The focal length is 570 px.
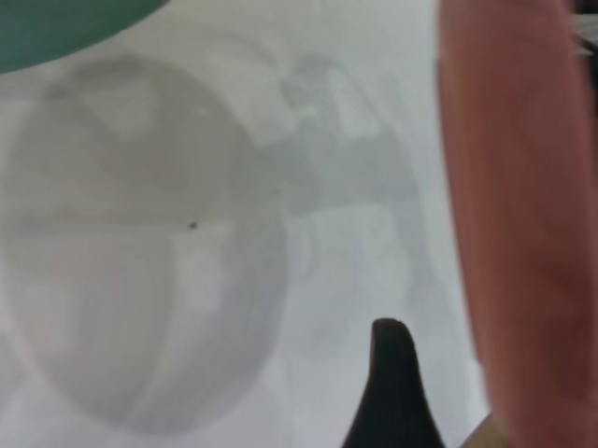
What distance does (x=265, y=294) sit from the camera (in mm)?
375

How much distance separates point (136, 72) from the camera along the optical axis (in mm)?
313

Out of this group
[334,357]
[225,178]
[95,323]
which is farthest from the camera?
[334,357]

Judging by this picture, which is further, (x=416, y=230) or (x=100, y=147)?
(x=416, y=230)

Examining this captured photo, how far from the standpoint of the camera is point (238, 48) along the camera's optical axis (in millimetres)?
384

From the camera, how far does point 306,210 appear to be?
0.424 meters

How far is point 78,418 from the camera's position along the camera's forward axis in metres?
0.262

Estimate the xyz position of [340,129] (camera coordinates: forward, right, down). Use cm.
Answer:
(47.6, 2.9, -8.5)

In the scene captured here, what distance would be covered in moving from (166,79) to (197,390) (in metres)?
0.177

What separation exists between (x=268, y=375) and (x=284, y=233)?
0.097 m

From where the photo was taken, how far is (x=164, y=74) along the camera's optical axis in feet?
1.080

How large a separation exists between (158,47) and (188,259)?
0.123m

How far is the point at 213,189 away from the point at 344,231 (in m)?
0.145

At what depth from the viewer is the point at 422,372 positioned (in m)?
0.544

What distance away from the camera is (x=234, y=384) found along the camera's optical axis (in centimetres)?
34.1

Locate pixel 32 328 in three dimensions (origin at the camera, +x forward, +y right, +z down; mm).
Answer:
(250, -118, 42)

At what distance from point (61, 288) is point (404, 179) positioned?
0.371 meters

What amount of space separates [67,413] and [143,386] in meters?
0.041

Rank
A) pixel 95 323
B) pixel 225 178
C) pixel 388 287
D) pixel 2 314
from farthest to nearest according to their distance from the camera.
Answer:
1. pixel 388 287
2. pixel 225 178
3. pixel 95 323
4. pixel 2 314

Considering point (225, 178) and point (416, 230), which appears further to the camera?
point (416, 230)

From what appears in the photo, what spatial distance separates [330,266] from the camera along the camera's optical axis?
1.441ft

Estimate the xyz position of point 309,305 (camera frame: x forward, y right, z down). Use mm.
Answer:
(411, 3, 54)
